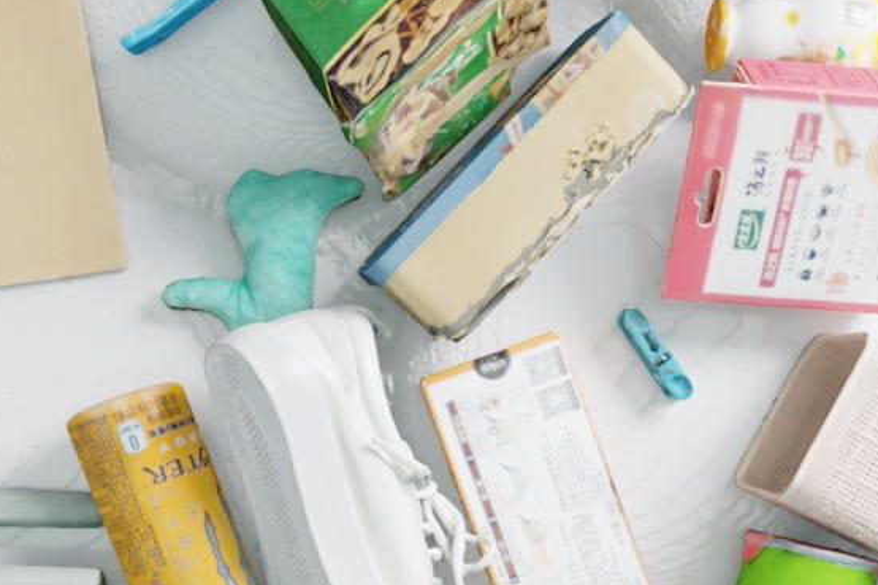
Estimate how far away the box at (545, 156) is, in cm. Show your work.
Opposite edges: (655, 47), (407, 313)
True size ≈ 17.3 cm
Size in the image = √((655 − 407)² + (313 − 47)²) = 364 px
Focal length ≈ 1450 px
Distance = focal length × true size / size in the image = 1450 × 17.3 / 364 = 68.9 cm
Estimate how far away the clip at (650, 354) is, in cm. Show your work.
Opposite edges: (623, 309), (686, 400)
True size ≈ 5.6 cm
Size in the image = √((686 − 623)² + (400 − 309)²) = 111 px
Distance = focal length × true size / size in the image = 1450 × 5.6 / 111 = 73.2 cm
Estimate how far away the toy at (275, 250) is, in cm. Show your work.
Opposite edges: (301, 169), (229, 328)
True size ≈ 8.6 cm
Size in the image = √((301 − 229)² + (328 − 169)²) = 175 px
Distance = focal length × true size / size in the image = 1450 × 8.6 / 175 = 71.3 cm
